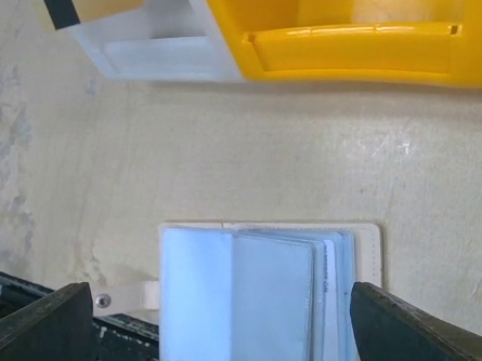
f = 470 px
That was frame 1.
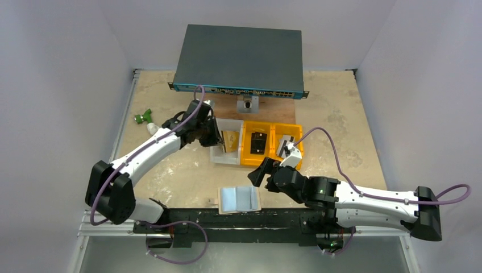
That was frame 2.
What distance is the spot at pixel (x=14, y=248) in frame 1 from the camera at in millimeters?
about 461 mm
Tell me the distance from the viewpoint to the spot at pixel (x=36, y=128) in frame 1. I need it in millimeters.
about 436 mm
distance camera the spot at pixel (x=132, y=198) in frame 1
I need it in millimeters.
about 355 mm
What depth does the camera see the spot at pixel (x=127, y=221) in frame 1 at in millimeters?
about 359 mm
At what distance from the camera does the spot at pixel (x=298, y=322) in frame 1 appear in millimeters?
about 255 mm
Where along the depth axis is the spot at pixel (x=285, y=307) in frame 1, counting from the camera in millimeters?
about 259 mm
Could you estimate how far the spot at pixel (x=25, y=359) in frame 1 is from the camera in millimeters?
about 95 mm
